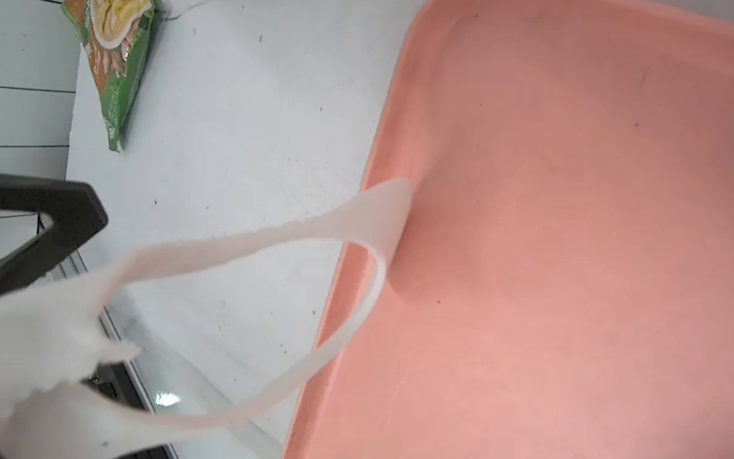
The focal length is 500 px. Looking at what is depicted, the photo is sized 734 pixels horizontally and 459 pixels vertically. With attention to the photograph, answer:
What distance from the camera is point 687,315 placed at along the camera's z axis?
13.8 cm

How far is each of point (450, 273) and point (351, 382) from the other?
0.083 metres

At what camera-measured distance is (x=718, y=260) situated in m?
0.132

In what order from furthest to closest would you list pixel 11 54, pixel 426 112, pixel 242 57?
pixel 11 54
pixel 242 57
pixel 426 112

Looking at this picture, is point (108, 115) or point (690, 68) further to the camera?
point (108, 115)

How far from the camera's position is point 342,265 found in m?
0.233

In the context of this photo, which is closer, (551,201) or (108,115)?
(551,201)

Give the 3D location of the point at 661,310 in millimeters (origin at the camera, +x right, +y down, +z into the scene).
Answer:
(89, 23, 143)

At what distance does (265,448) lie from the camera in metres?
0.309

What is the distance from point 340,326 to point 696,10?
18.4 centimetres

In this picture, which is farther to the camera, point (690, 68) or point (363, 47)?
point (363, 47)

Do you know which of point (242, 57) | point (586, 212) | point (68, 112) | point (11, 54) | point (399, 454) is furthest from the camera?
point (68, 112)

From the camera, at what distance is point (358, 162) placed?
23.6 centimetres

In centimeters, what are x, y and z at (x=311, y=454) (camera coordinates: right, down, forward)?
(-2.9, 11.5, 27.3)

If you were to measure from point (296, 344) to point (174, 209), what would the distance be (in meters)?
0.157

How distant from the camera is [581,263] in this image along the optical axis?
159mm

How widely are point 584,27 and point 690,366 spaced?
101mm

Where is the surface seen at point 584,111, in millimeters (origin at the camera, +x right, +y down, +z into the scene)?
(70, -35, 157)

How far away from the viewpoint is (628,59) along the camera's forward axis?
0.146m

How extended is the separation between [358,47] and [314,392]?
16.1 cm

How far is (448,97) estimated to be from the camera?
0.635ft

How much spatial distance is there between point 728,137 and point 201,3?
30.4cm

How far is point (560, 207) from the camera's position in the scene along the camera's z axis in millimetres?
164
